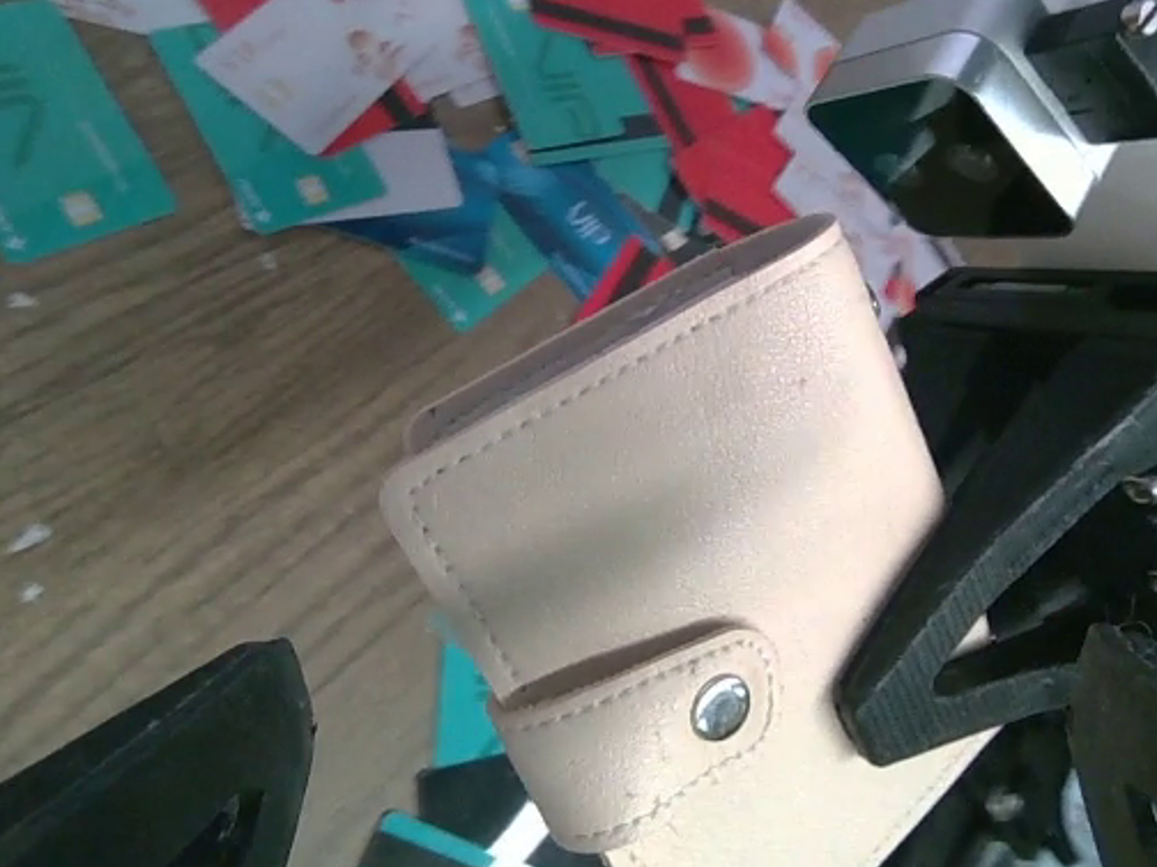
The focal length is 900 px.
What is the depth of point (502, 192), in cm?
39.0
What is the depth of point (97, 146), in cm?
30.7
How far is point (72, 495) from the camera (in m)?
0.276
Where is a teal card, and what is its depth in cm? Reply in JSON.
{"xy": [44, 157], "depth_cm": 29.7}
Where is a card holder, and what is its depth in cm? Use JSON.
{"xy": [663, 516], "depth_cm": 12.6}
